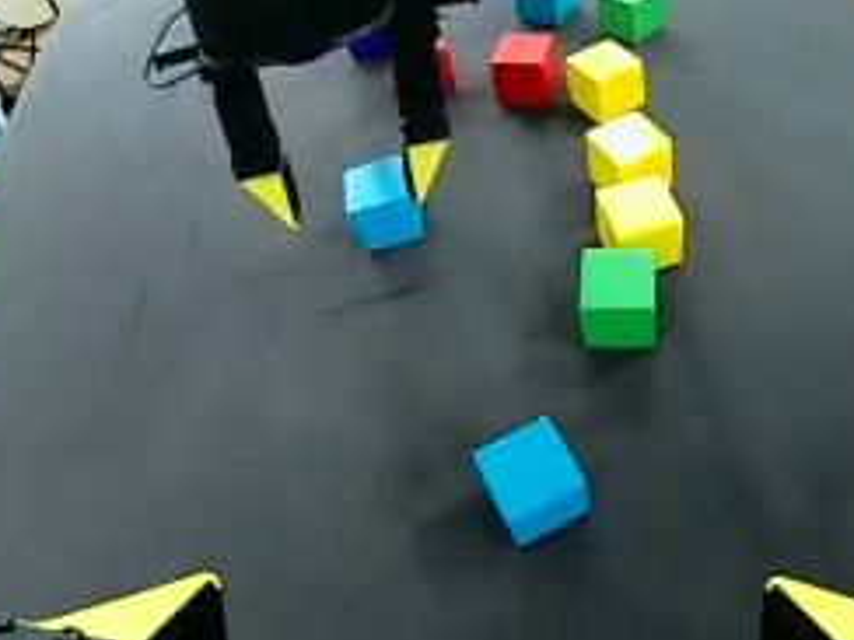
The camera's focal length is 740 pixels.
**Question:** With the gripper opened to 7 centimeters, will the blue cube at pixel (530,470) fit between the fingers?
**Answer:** yes

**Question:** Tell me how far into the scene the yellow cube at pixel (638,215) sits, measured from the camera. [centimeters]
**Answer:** 30.6 centimeters

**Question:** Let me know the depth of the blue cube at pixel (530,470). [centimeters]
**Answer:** 25.0 centimeters

